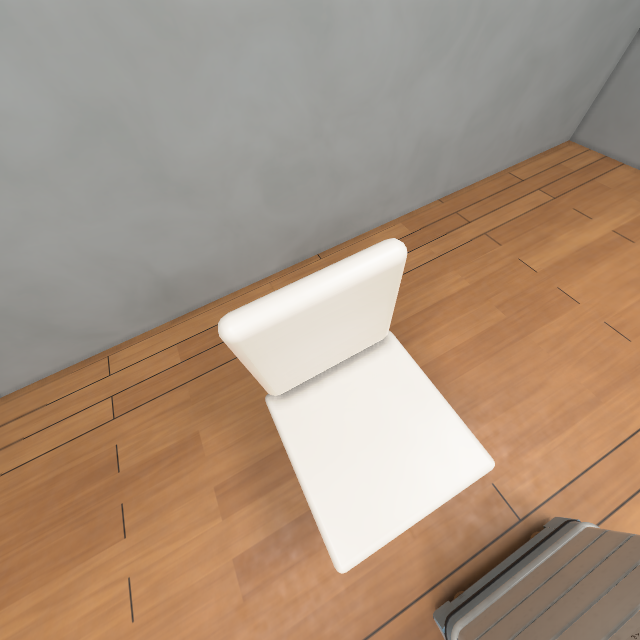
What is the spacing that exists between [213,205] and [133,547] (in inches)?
56.85

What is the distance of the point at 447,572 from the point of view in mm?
941

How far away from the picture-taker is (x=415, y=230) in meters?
1.83

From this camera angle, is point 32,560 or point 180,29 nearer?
point 180,29

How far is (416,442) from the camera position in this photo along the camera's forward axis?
74.0 cm

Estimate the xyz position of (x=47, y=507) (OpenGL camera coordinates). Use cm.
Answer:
(-116.7, -80.3, -116.3)

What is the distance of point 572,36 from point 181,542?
311.7 centimetres

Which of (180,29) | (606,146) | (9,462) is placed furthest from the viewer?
(606,146)

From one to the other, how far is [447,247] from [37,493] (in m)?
2.45

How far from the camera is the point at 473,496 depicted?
1.04 metres

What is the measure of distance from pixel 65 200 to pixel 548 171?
2907 mm

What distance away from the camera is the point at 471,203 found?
75.72 inches

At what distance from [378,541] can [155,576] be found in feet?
3.08

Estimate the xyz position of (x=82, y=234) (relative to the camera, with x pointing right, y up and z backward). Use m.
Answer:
(-0.945, 0.340, -1.081)

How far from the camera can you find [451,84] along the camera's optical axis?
4.454ft

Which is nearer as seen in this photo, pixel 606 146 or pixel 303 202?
pixel 303 202

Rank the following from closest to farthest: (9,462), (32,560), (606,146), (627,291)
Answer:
(32,560) < (9,462) < (627,291) < (606,146)

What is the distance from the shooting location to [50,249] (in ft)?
3.50

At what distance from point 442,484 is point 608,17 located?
2594 millimetres

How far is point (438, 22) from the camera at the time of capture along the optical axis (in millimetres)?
1124

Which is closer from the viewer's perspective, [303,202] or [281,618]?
[281,618]

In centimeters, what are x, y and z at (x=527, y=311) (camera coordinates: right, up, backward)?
(109.8, 4.5, -143.8)

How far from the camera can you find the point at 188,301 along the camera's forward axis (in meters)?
1.58
